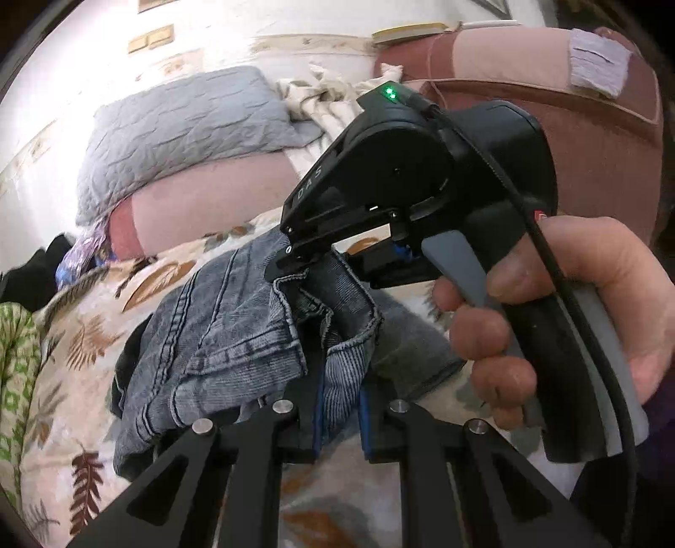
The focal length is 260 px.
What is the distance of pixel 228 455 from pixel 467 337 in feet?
0.280

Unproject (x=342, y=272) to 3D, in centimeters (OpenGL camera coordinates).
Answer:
(0.3, 1.0, -13.9)

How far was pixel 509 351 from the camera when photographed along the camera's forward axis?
0.071 m

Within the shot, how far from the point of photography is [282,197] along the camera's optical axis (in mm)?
581

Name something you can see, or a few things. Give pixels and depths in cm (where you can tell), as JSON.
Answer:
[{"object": "blue denim pants", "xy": [220, 337]}, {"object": "leaf-print bedspread", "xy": [80, 337]}, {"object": "grey quilted pillow", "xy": [182, 135], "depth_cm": 42.2}, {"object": "pink bolster", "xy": [211, 207], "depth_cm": 52.3}]

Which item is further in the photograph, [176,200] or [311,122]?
[311,122]

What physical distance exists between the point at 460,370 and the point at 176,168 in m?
0.658

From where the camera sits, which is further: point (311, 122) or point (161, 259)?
point (311, 122)

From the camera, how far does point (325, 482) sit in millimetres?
145

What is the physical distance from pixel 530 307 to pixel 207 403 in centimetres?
13.9

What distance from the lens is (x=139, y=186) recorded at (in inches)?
17.58

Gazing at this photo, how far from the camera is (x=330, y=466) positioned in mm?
155

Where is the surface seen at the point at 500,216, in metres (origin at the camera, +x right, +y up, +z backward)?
(0.060, 0.028, -0.079)

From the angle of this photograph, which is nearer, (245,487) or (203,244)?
(245,487)

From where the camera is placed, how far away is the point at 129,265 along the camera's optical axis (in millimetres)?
449

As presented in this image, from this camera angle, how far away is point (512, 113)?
5.8 cm

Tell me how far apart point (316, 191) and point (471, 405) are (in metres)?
0.196

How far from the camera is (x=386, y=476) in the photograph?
5.65 inches
